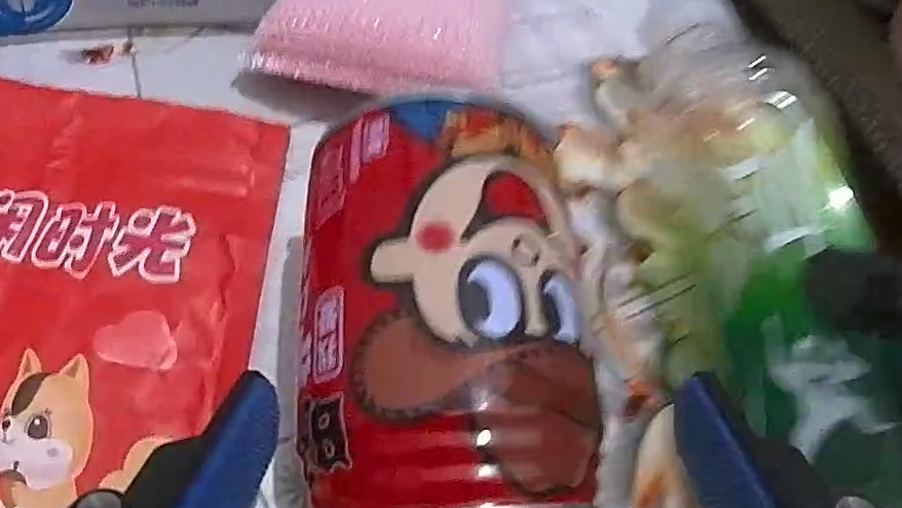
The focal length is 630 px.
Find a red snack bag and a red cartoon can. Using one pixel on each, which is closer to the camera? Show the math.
Red snack bag: pixel (77, 253), depth ≈ 15.1 cm
Red cartoon can: pixel (448, 402), depth ≈ 10.0 cm
Comparison: 10.0 < 15.1
Closer: red cartoon can
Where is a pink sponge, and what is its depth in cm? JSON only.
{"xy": [391, 3], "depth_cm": 19.8}
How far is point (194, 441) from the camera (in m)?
0.09
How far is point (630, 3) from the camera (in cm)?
29.4
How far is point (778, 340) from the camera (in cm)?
14.7
